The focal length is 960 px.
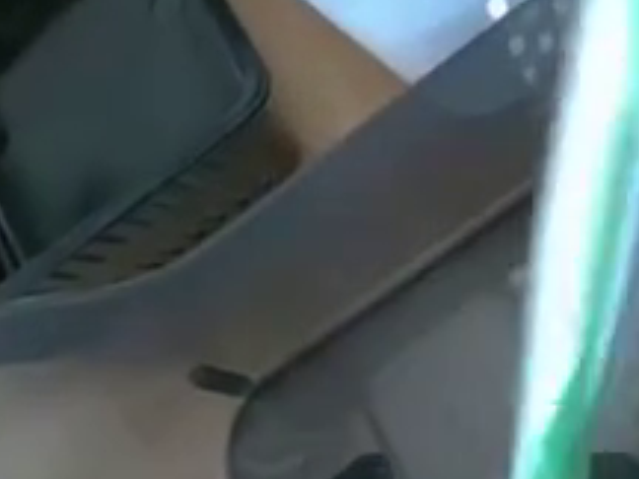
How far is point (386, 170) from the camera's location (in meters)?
0.178

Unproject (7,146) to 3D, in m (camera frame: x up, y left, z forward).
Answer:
(0.025, 0.085, 0.271)

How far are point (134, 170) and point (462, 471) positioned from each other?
115 millimetres

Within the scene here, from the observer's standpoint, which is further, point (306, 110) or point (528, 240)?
point (306, 110)

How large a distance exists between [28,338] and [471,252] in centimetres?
9.3

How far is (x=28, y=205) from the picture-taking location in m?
0.263

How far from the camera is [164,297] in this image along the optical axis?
183 mm

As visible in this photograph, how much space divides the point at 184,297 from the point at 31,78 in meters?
0.117

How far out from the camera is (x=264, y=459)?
8.54 inches

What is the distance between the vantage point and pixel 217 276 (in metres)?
0.184

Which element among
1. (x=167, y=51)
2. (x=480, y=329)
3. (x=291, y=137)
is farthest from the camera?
(x=167, y=51)

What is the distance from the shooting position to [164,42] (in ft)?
0.845

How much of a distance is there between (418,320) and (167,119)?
0.288 feet

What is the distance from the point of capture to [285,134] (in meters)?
0.230

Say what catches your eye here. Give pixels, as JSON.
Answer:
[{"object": "green toothbrush", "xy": [596, 297]}]

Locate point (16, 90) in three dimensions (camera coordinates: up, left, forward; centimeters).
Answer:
(4.1, 8.3, 27.5)

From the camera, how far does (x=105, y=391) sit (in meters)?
0.188

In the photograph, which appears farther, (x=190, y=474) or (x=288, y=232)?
(x=190, y=474)
